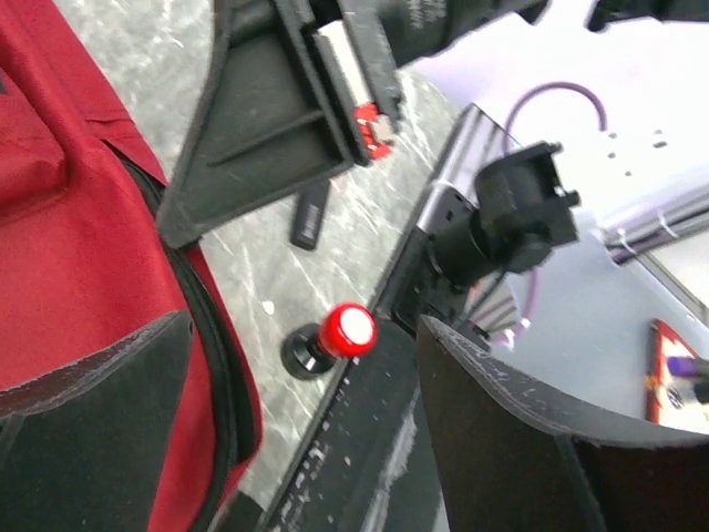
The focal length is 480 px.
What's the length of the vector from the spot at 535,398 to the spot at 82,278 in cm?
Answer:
Roughly 24.2 centimeters.
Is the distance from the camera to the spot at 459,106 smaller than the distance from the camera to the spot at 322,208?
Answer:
No.
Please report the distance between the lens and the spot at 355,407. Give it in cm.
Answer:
Roughly 37.4 centimeters.
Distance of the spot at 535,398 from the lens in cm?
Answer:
Roughly 8.5 centimeters.
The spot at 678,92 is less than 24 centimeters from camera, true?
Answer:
No.
